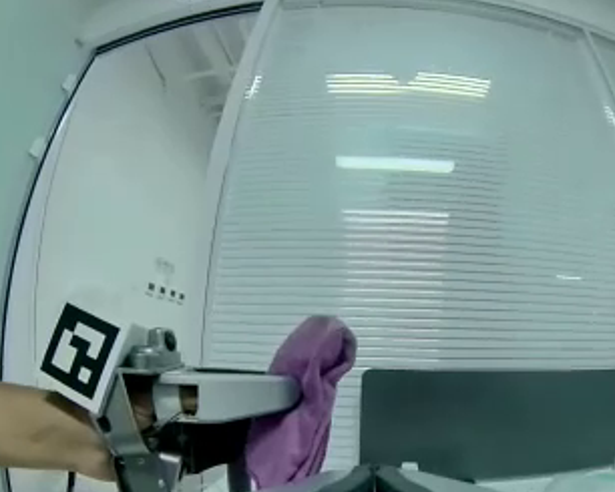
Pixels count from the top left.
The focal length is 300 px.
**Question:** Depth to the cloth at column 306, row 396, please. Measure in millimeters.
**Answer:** 202 millimeters.

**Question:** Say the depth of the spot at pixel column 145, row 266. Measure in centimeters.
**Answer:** 215.4 centimeters.

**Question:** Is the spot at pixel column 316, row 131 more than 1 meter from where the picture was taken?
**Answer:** No.

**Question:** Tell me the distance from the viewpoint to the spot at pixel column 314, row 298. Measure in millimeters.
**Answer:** 672 millimeters.

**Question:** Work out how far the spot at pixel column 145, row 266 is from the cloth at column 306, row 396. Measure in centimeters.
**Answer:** 227.4 centimeters.

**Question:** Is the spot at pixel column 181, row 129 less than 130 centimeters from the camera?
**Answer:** No.

